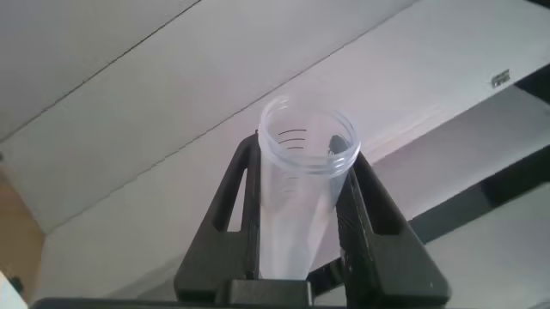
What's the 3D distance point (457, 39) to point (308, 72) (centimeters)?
My estimate is 44.2 cm.
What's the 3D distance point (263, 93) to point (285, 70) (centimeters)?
My estimate is 11.1 cm.
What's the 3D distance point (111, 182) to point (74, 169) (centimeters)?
My estimate is 15.1 cm.
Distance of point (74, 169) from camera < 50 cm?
No
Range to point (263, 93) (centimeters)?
Point (263, 93) sits about 98.7 cm away.
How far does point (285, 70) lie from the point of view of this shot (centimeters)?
Close to 97.3 cm.
